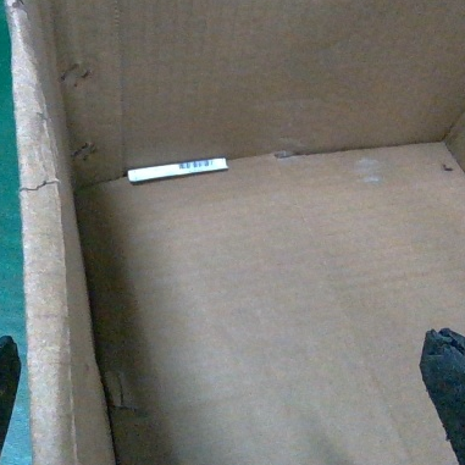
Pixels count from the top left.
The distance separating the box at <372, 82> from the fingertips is 276 millimetres.
